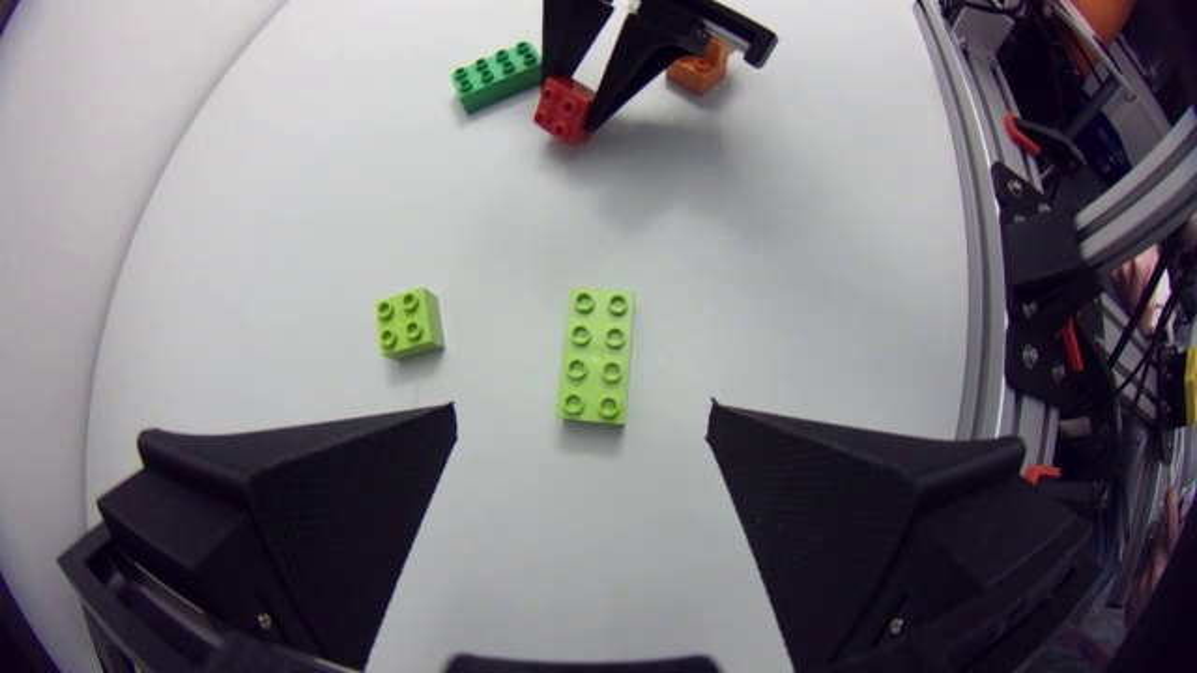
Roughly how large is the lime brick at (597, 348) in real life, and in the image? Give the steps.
Physical size: about 6.2 cm
Endpoints: (590, 422), (603, 290)
Apparent size = sqrt((603 - 590)^2 + (422 - 290)^2) = 133 px
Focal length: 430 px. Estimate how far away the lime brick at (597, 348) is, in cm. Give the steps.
Depth = focal length * physical size / apparent size = 430 * 6.2 / 133 = 20.0 cm
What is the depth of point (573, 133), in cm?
22.6
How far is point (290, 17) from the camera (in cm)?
39.9
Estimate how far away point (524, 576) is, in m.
0.185
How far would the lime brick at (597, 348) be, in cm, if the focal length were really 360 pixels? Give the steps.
Depth = focal length * physical size / apparent size = 360 * 6.2 / 133 = 16.8 cm
